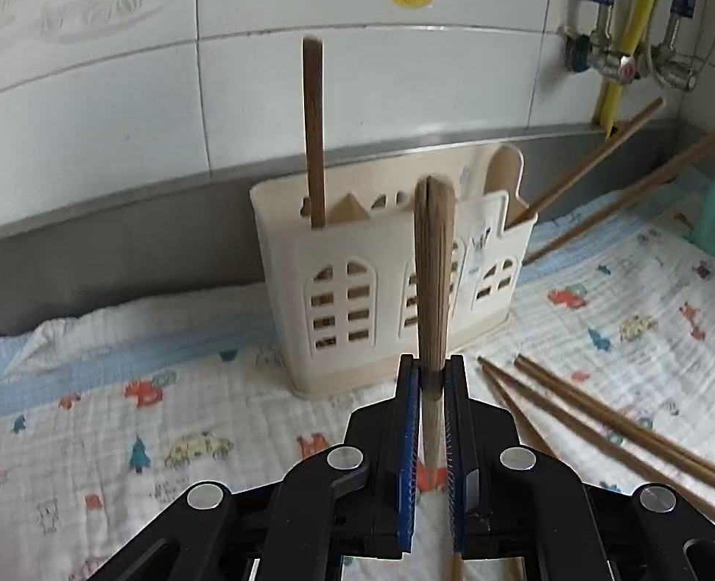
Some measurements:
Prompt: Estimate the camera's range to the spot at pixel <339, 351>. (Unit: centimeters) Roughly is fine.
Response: 30cm.

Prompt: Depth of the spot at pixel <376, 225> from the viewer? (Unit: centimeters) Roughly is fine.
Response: 24cm.

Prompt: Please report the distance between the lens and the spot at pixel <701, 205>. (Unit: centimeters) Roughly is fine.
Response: 49cm.

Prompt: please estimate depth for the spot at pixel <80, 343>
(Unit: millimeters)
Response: 326mm.

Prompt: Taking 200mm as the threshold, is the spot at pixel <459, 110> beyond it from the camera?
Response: Yes.

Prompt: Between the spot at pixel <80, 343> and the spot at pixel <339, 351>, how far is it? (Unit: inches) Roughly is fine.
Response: 9in.

